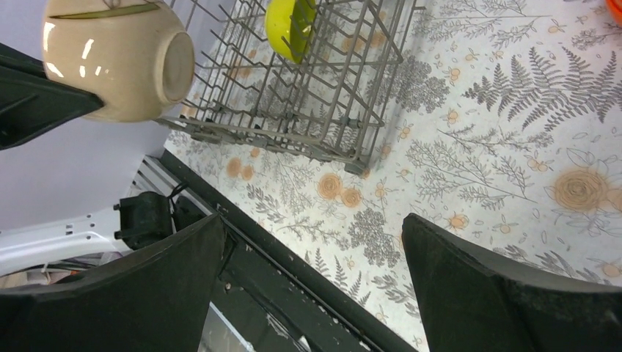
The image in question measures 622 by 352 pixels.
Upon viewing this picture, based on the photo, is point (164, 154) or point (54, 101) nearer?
point (54, 101)

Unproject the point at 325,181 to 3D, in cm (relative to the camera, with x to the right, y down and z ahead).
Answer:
(1.7, 0.3, 47.9)

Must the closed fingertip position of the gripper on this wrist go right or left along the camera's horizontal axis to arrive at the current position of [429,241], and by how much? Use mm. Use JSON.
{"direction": "right", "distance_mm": 42}

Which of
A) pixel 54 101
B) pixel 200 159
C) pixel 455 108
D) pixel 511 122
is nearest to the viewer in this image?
pixel 54 101

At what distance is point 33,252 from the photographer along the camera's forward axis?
17.22 inches

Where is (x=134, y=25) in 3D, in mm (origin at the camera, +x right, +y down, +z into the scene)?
(-122, -105, 214)

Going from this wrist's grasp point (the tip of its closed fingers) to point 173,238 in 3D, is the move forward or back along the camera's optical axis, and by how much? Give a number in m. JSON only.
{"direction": "back", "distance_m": 0.041}

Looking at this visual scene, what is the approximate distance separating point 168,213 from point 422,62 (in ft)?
1.471

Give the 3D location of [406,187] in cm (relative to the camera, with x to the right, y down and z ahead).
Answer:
(12.0, 1.0, 41.0)

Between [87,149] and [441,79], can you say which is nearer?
[441,79]

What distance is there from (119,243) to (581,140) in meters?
0.599

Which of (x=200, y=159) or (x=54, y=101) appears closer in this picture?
(x=54, y=101)

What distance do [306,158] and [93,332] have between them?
0.452 meters

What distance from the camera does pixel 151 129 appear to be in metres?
0.770

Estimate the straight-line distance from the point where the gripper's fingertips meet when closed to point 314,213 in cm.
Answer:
32.8

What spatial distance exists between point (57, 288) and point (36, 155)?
759 millimetres

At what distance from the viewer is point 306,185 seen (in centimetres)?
49.6

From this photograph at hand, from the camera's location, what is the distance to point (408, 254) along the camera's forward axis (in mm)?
139

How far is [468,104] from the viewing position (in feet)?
1.283

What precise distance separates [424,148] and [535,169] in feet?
0.403

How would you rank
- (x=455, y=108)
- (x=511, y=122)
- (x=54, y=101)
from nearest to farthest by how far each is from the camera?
1. (x=54, y=101)
2. (x=511, y=122)
3. (x=455, y=108)

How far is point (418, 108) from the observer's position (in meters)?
0.425

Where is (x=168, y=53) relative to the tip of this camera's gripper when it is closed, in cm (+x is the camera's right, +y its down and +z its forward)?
(-10.7, -11.1, 8.3)

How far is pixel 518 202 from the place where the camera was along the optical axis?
13.35 inches

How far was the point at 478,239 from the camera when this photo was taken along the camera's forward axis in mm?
351

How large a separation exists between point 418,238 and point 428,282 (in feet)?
0.057

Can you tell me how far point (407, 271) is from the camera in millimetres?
385
